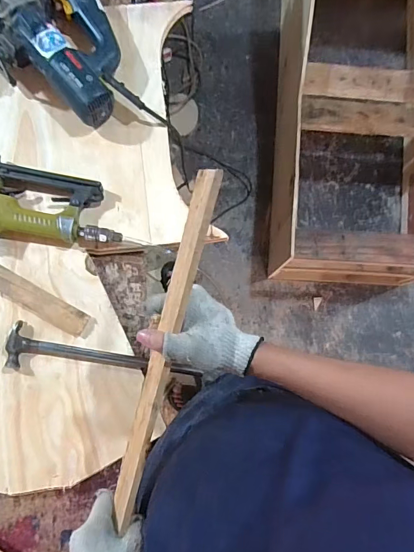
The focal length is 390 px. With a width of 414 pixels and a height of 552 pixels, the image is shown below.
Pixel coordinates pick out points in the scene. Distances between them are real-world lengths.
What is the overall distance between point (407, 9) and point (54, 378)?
5.883 feet

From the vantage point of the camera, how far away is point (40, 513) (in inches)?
23.02

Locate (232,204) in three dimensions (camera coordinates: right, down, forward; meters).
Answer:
(0.093, -0.249, 1.474)

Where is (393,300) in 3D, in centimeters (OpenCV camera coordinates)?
(68.2, 10.1, 143.0)

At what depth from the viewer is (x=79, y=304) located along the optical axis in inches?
24.71

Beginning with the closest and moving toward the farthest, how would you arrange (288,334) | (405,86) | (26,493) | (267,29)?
(26,493) → (405,86) → (288,334) → (267,29)

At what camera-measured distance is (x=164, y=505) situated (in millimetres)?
384

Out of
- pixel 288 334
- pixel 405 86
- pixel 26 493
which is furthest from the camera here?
pixel 288 334

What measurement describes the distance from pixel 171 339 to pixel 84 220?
0.33 m

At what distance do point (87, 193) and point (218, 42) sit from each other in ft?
3.90

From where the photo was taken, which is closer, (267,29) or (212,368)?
(212,368)

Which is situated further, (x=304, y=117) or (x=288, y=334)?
(x=288, y=334)

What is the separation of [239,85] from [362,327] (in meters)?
1.00

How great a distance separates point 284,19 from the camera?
4.901ft

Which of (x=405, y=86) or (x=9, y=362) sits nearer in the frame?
(x=9, y=362)

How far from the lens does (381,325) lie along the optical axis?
55.78 inches

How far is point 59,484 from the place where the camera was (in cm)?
57.5

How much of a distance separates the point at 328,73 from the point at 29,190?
36.97 inches

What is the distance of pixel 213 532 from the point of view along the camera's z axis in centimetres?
31.0

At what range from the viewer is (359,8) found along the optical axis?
149.0cm

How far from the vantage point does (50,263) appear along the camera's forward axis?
25.16 inches

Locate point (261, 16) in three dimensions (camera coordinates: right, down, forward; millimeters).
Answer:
(201, -946, 1587)

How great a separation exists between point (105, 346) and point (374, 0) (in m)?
1.55
